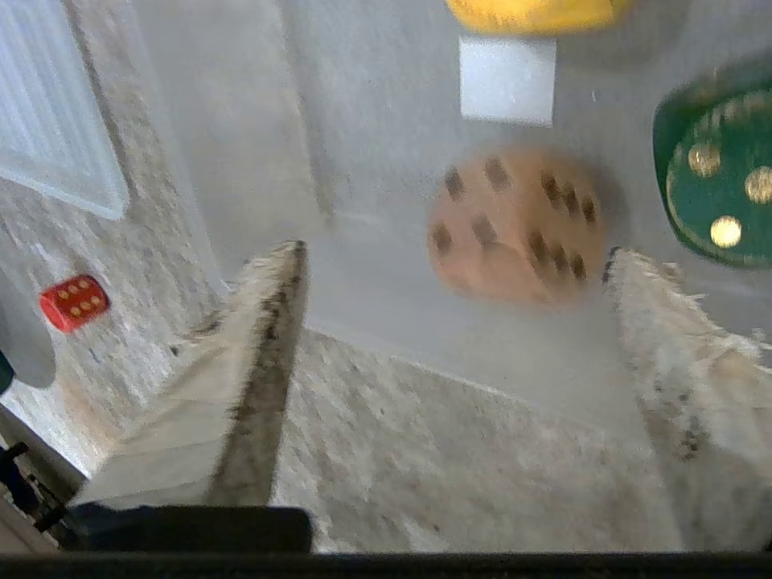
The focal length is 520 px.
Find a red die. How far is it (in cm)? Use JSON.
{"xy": [72, 302], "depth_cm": 55.8}
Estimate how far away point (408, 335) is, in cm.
32.3
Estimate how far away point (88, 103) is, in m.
0.41
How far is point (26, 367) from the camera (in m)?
1.02
